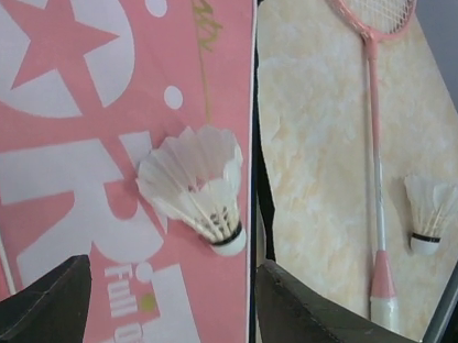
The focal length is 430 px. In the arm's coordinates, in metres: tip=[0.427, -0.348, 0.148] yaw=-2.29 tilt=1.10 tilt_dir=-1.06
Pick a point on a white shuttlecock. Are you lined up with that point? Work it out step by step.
White shuttlecock: at (189, 177)
Spot straight below the gripper: (68, 271)
Error right in the image ≈ 0.057 m
Error up in the image ≈ 0.052 m
Image right, in the arm's axes = (cos(yaw), sin(yaw)) = (cos(-2.29), sin(-2.29)) = (-0.659, -0.752)
Image up, in the arm's axes = (-sin(yaw), cos(yaw)) = (0.752, -0.659)
Move = error right * image right + error up * image up = 0.057 * (-0.659, -0.752) + 0.052 * (0.752, -0.659) = (0.002, -0.077) m
New position = tip + move = (0.427, -0.348) + (0.002, -0.077) = (0.429, -0.425) m
Length of the move = sqrt(0.002^2 + (-0.077)^2) = 0.077 m
Lined up (within 0.02 m)? 0.077 >= 0.02, so no
